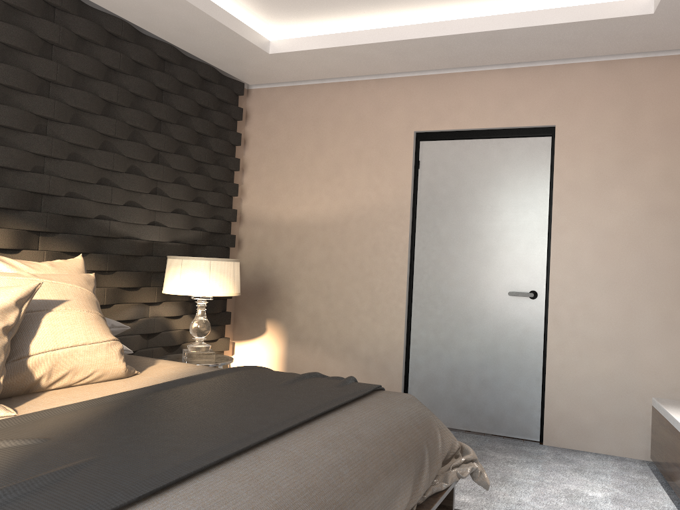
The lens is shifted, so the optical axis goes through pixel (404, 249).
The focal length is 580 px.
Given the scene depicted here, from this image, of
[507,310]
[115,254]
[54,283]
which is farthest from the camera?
[507,310]

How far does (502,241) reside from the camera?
13.1 feet

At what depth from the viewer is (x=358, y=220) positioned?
4352 mm

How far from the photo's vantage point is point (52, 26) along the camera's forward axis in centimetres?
305

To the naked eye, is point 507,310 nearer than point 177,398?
No

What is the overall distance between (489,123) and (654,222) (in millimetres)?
1253

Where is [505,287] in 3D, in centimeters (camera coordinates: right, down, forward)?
(69, 26, 398)

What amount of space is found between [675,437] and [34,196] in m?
3.55

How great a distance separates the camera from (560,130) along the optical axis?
385 cm

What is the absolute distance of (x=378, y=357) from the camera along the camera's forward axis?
13.9ft

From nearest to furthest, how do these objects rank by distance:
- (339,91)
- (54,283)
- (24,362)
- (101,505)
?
(101,505)
(24,362)
(54,283)
(339,91)

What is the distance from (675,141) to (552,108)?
79 centimetres

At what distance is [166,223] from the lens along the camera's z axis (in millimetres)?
3889

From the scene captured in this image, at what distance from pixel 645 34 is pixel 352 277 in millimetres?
2488

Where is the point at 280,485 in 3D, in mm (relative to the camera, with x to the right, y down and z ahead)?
(-300, 573, 1415)

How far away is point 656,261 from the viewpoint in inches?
142

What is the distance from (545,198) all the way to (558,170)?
0.66ft

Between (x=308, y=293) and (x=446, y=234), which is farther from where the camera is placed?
(x=308, y=293)

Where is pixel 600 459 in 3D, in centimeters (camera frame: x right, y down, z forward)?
(119, 128, 355)

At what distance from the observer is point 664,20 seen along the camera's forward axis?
3.15 meters

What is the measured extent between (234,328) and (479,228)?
215cm

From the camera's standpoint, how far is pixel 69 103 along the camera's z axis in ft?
10.4

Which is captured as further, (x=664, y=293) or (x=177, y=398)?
(x=664, y=293)
